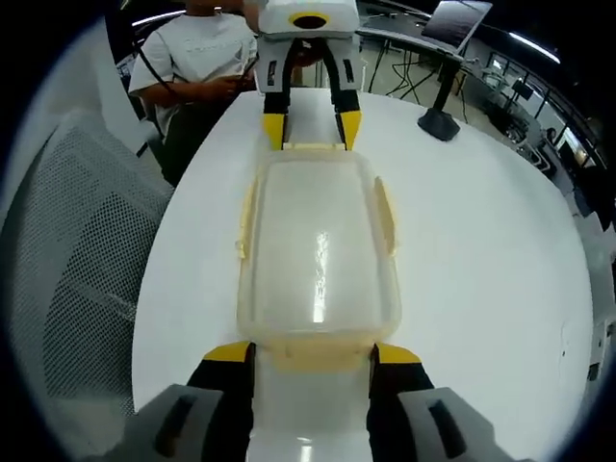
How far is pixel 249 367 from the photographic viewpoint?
8.6 cm

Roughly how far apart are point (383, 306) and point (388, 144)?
0.195m

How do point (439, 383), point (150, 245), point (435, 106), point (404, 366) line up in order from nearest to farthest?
point (404, 366) < point (439, 383) < point (150, 245) < point (435, 106)

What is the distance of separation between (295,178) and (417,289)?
147mm

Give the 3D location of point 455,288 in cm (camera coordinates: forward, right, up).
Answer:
(14.2, 12.8, -3.8)

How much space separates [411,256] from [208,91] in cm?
65.4

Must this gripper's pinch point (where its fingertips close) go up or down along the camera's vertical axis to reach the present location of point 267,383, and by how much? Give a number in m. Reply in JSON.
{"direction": "down", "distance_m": 0.039}

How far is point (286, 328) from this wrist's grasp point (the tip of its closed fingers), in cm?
2.7

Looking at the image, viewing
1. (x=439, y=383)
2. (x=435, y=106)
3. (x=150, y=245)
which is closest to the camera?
(x=439, y=383)

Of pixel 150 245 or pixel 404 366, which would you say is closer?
pixel 404 366

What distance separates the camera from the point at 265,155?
7.95 inches

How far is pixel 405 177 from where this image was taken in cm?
19.4

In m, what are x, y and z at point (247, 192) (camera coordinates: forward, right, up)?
(0.174, -0.056, 0.048)

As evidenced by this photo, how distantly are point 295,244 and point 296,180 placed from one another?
6.8cm

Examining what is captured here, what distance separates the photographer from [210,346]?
121mm

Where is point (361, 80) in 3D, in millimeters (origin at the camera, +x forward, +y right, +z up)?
(141, 49, 157)

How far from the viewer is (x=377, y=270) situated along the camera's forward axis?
148 millimetres

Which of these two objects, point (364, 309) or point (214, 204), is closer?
point (364, 309)

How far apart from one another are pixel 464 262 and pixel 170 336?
0.265 metres

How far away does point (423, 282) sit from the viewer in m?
0.144

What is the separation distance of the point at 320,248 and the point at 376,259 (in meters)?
0.045

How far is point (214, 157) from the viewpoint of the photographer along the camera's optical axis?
0.669ft

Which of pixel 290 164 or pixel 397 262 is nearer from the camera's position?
pixel 397 262

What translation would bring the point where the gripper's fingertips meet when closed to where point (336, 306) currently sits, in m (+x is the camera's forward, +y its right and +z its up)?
(0.009, 0.007, 0.012)

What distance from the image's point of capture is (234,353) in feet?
0.297

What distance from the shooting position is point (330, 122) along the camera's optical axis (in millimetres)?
235

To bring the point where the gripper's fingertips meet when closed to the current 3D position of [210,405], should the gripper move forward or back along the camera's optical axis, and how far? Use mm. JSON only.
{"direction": "back", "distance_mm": 80}
